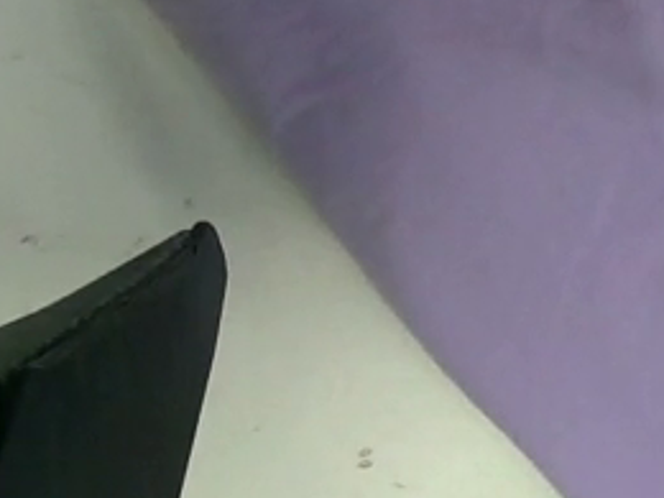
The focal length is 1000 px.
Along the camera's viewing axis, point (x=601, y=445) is 36.2 centimetres out.
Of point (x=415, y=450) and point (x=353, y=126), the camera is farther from point (x=415, y=450).
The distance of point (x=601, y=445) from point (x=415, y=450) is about 7.6 centimetres.
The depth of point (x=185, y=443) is 14.1 centimetres.
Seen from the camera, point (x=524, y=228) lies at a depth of 28.7 centimetres.
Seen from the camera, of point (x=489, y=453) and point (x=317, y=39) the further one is point (x=489, y=453).
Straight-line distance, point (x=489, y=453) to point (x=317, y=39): 17.5 centimetres.
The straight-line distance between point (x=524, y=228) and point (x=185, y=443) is 16.7 centimetres.
